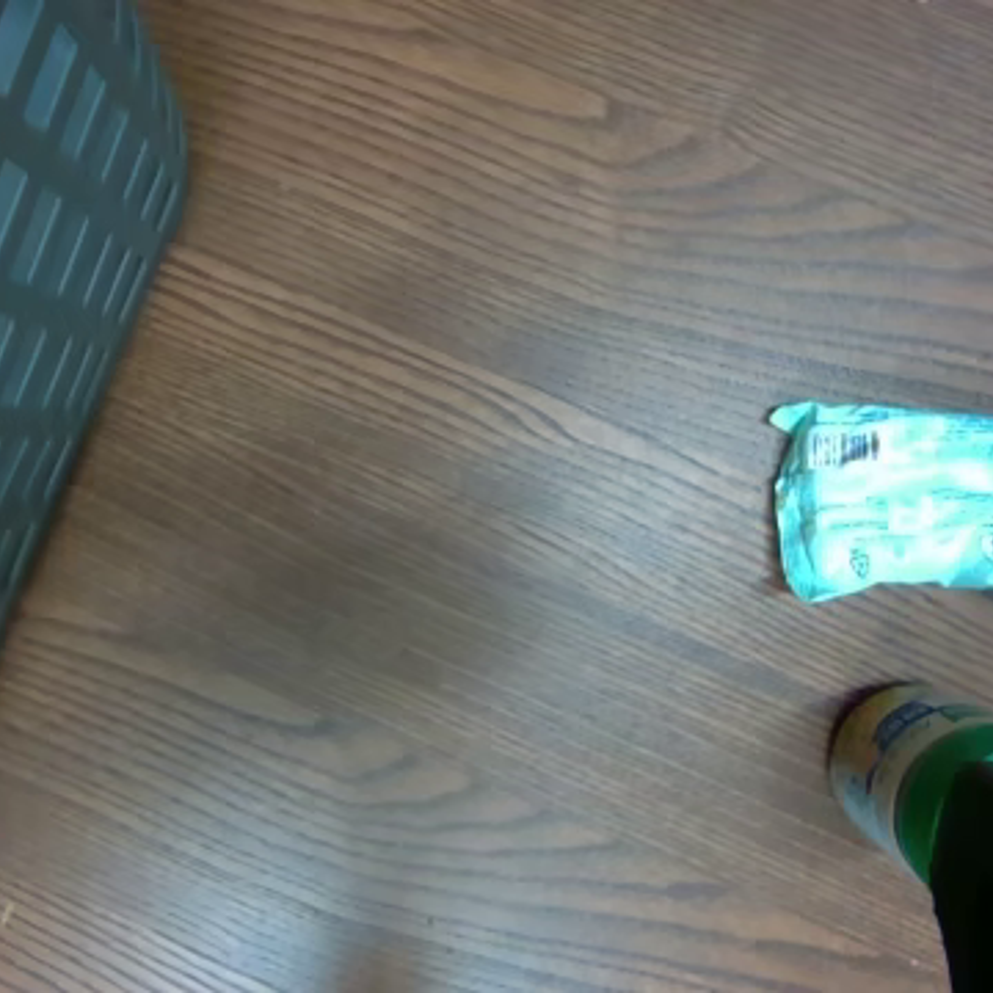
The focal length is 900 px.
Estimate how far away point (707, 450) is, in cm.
37.2
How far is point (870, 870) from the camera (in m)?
0.374
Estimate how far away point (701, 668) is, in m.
0.375
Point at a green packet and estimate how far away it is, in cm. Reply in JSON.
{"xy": [928, 497], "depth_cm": 33.9}
